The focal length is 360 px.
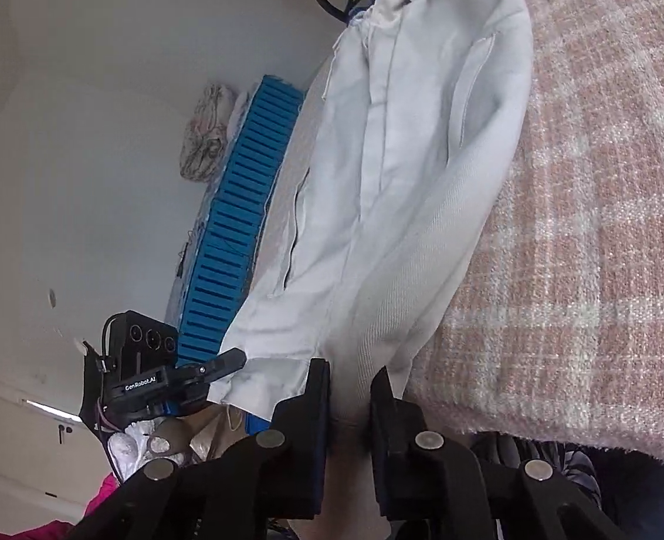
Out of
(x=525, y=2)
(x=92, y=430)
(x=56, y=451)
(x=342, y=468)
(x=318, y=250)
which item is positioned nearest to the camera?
(x=342, y=468)

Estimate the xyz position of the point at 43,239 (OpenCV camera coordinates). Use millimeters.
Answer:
(-2103, -231, 2006)

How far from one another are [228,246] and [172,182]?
1086 mm

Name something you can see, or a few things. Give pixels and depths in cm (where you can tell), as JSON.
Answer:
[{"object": "pink plaid blanket", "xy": [661, 161]}, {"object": "pale cream jacket", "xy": [396, 161], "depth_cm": 23.3}, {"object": "blue slatted crate", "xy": [237, 207], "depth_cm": 186.5}]

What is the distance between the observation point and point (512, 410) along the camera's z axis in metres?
0.132

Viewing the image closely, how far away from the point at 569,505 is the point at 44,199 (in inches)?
116.58

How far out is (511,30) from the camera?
0.533 feet

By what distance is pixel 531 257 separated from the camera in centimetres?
14.8

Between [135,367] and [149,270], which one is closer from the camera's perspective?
[135,367]

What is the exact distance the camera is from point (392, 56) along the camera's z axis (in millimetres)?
270

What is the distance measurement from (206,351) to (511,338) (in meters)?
1.782

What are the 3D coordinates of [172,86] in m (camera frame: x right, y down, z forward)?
(-1.146, -1.310, 2.173)

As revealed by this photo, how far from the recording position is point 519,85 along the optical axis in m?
0.151

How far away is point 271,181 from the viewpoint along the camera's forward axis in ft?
6.453

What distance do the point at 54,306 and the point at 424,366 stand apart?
277.1 centimetres

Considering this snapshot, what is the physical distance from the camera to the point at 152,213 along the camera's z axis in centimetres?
243.2

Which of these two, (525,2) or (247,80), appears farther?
(247,80)

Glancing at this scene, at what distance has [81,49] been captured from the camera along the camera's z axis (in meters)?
1.750
